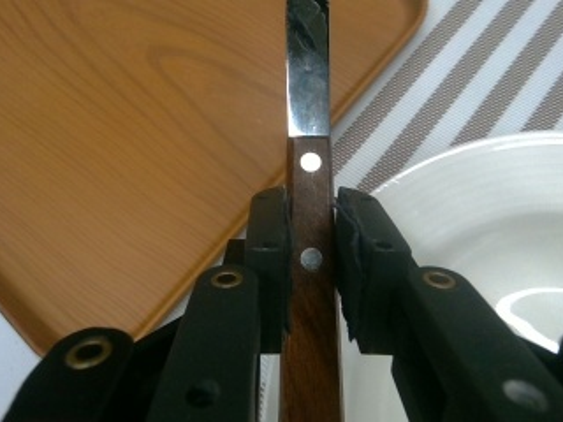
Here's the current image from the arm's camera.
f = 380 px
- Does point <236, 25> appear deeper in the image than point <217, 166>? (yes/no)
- Yes
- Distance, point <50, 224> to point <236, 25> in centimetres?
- About 14.7cm
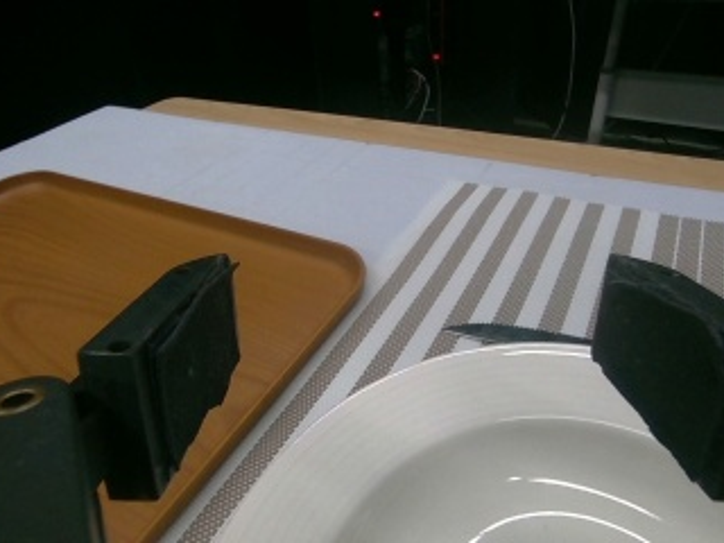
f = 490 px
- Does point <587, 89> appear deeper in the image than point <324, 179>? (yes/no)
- Yes
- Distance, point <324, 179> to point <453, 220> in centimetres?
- About 12.5cm
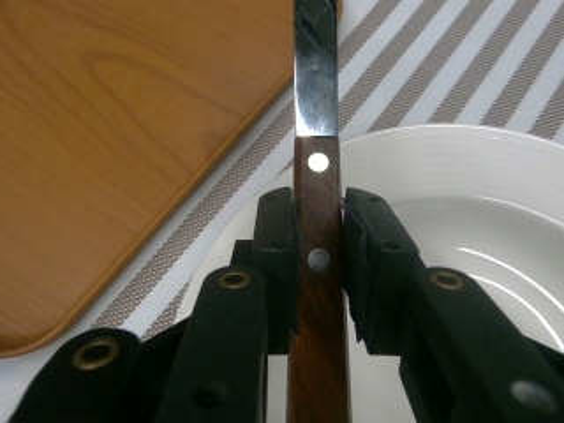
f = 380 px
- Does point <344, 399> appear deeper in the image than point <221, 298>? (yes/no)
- Yes
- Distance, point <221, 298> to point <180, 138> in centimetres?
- About 15.4cm
